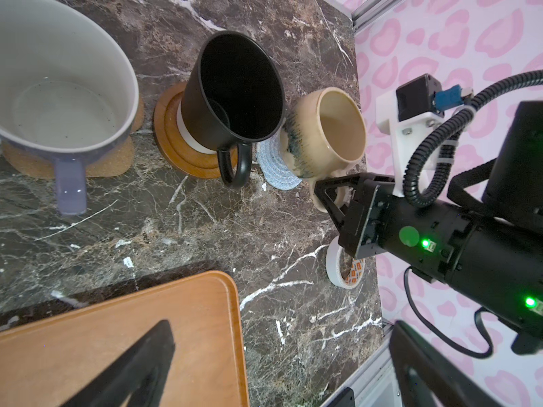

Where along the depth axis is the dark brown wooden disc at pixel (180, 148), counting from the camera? 0.266 m
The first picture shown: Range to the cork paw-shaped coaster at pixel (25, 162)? 0.196 m
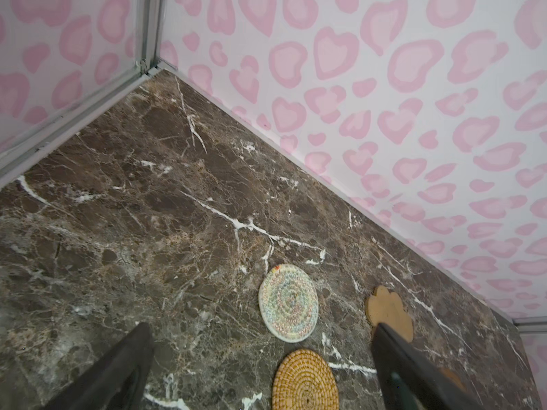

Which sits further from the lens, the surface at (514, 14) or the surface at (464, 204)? the surface at (464, 204)
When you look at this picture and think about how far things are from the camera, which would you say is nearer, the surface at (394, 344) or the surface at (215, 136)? the surface at (394, 344)
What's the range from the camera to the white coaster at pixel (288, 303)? 0.351 m
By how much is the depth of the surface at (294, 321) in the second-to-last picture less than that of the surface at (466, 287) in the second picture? 0.299 m
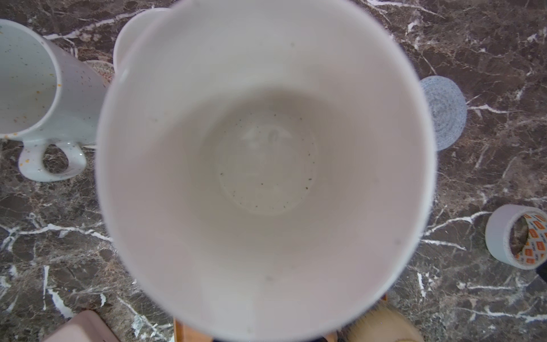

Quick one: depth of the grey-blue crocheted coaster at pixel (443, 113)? 0.298 m
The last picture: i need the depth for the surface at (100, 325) 0.252 m
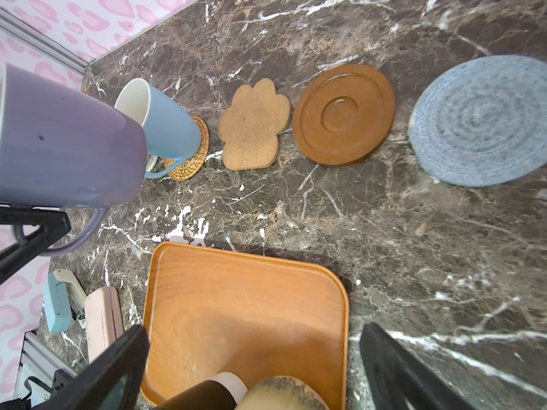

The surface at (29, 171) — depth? 0.128 m
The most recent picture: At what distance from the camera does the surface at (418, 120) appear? 0.237 m
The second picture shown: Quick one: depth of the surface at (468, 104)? 0.386 m
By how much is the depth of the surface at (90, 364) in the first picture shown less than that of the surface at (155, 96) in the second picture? 0.178 m
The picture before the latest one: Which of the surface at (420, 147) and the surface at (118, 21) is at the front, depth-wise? the surface at (420, 147)
